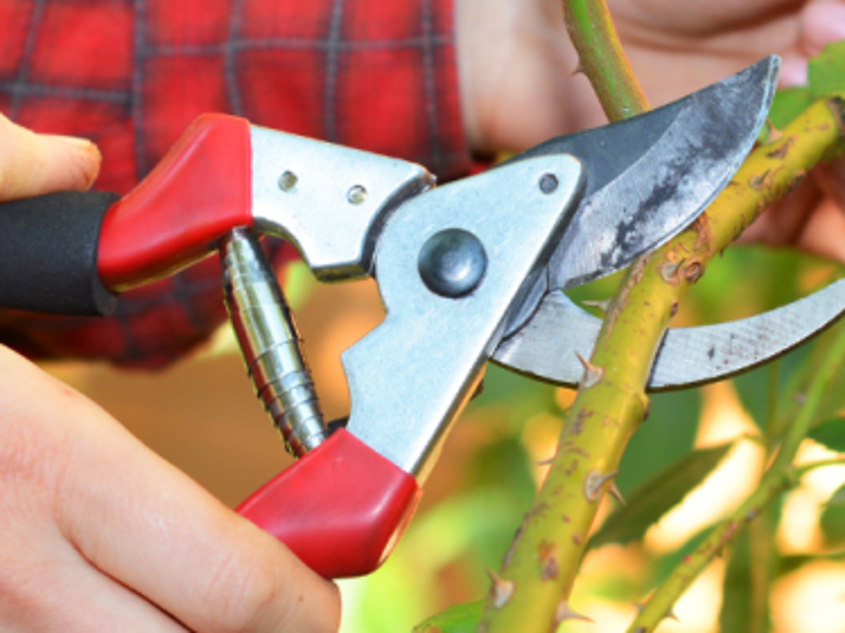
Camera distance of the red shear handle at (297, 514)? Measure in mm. The distance between the lens and the red shear handle at (297, 514) is 403 mm.
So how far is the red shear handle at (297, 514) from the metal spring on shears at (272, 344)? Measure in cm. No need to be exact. The Euclidean distance from the red shear handle at (297, 514) to the metal spring on shears at (272, 344) measures 3 cm.
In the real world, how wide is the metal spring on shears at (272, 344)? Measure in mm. The breadth of the metal spring on shears at (272, 344) is about 10 mm.
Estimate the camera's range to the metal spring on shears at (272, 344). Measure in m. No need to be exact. In this image, the depth of the metal spring on shears at (272, 344) is roughly 0.41 m.
